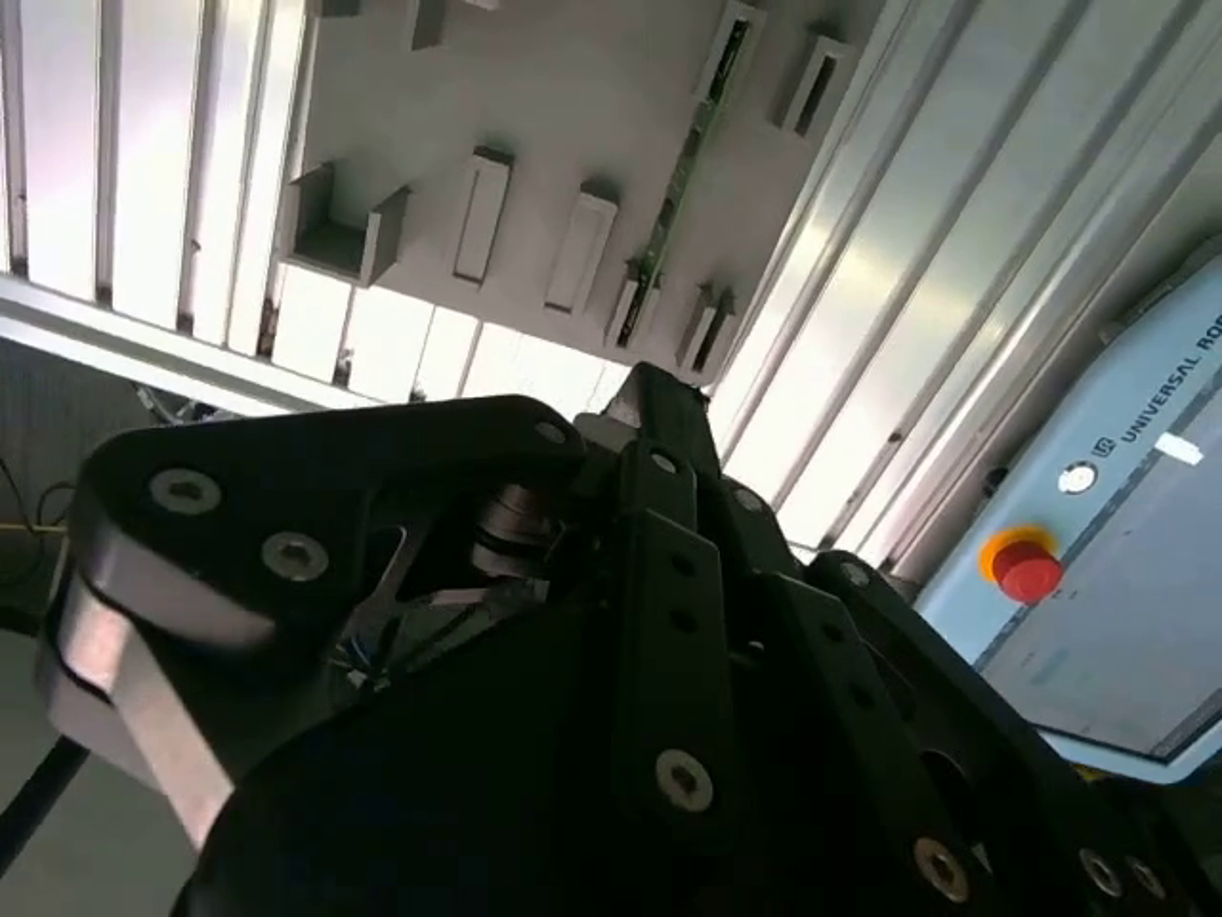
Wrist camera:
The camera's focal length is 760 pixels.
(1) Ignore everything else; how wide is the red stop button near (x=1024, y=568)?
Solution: 30 millimetres
